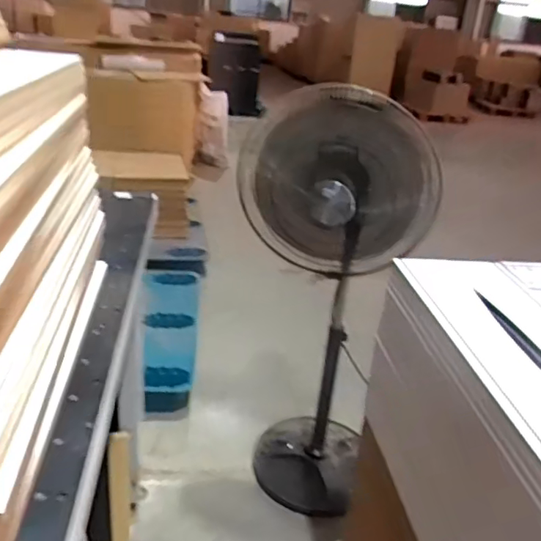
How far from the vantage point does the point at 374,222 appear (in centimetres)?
137.6

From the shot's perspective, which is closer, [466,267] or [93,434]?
[93,434]

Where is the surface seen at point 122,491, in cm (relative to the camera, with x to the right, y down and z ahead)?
(-39.5, 59.2, 144.8)

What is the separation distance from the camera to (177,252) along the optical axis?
2.70m

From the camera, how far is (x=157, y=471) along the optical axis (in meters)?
1.84

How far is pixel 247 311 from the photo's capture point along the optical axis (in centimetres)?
294.0

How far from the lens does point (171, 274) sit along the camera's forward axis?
256.0 centimetres

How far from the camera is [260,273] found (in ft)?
9.57

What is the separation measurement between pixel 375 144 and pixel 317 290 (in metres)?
1.51

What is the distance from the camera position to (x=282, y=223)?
1.32 m

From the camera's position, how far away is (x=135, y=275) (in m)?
1.07

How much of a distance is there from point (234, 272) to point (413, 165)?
6.189 ft

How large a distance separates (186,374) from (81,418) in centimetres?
132.9

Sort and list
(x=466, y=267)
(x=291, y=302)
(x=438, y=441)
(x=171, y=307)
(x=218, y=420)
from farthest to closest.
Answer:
(x=291, y=302) > (x=171, y=307) > (x=218, y=420) > (x=466, y=267) > (x=438, y=441)

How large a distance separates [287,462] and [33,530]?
1290 millimetres

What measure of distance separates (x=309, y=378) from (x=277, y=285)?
0.51 m

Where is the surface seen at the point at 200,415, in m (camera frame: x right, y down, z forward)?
(-0.255, 0.528, 1.973)

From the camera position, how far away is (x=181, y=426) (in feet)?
6.40

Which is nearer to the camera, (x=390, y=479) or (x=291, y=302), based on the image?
(x=390, y=479)

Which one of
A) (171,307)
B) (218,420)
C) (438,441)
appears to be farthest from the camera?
(171,307)

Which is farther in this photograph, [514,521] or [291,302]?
[291,302]

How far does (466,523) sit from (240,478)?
1.13 m

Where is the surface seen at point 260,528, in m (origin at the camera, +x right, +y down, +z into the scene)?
(-0.029, 0.770, 1.611)
